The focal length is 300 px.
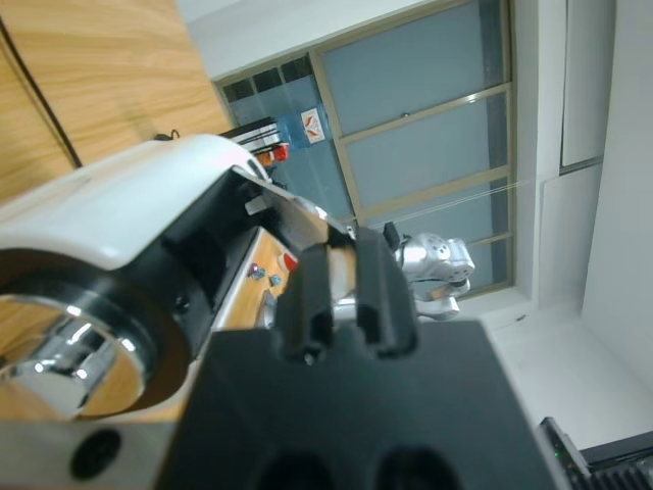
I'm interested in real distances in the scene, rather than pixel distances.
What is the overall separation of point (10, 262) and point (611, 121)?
261.7 centimetres

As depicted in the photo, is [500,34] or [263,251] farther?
[500,34]

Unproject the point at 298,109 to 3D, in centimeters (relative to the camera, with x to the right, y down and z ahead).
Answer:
(-24.3, -107.3, 209.7)

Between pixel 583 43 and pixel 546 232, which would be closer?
pixel 583 43

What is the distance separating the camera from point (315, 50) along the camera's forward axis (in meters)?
1.901

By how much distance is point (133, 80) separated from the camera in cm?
47.0

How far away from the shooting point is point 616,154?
6.003ft

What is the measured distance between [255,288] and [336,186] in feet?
5.845

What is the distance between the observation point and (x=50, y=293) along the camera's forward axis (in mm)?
100

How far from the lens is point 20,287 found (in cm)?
9.9

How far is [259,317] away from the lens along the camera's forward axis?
69.8 centimetres

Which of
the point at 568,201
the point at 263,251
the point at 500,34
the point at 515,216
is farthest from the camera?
the point at 515,216

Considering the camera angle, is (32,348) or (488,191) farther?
(488,191)

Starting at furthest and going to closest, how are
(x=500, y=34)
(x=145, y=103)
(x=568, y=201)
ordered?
(x=568, y=201), (x=500, y=34), (x=145, y=103)

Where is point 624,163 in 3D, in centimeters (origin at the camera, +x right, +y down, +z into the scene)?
(176.2, -61.0, 178.7)

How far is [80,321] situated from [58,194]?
2.17 inches

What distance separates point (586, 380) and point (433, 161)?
6.609ft

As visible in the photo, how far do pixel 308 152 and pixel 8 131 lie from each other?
2078mm

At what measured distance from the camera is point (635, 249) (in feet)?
6.205

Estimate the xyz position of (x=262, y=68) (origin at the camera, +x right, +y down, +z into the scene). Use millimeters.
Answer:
(-460, -1272, 1964)

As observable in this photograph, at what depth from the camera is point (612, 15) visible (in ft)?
5.128

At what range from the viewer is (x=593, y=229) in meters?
2.255

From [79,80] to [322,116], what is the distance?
6.335 feet
